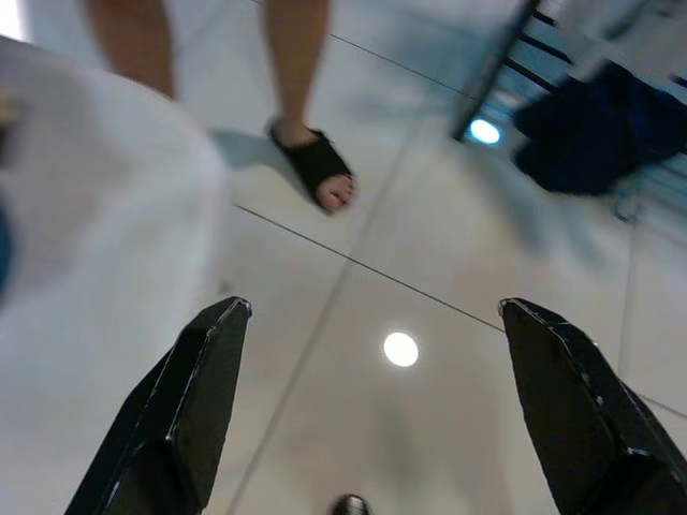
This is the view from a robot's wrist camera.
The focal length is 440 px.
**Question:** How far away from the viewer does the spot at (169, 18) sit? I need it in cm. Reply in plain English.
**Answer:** Looking through the camera, the spot at (169, 18) is about 67.1cm away.

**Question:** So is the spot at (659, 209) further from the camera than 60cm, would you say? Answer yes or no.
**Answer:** Yes

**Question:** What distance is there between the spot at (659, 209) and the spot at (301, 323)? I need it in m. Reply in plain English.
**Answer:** Between the spot at (659, 209) and the spot at (301, 323), the distance is 0.904m.

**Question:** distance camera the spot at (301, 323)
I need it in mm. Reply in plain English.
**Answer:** The spot at (301, 323) appears at a camera distance of 785mm.

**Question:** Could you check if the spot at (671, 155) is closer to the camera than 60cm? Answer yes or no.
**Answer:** No

